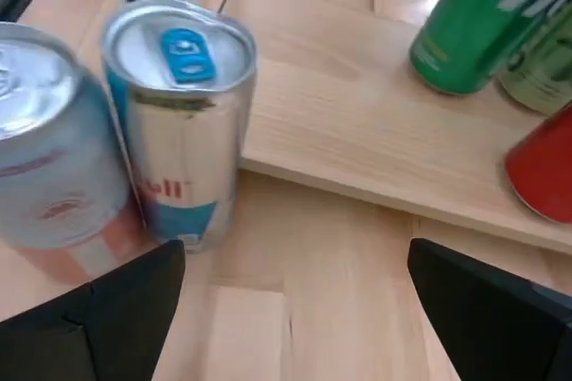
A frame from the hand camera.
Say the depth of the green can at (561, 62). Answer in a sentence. Relative to the camera, the green can at (561, 62) sits at a depth of 24.2 centimetres.
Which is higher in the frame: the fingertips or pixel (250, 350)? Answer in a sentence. The fingertips are higher in the frame.
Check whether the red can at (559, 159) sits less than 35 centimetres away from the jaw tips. Yep.
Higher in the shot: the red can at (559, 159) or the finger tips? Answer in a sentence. The red can at (559, 159) is higher in the shot.
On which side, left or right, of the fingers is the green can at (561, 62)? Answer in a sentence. Relative to my fingers, the green can at (561, 62) is on my right.
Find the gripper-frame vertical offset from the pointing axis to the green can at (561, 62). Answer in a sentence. In end-effector coordinates, the vertical delta from the gripper's pointing axis to the green can at (561, 62) is 5.7 centimetres up.
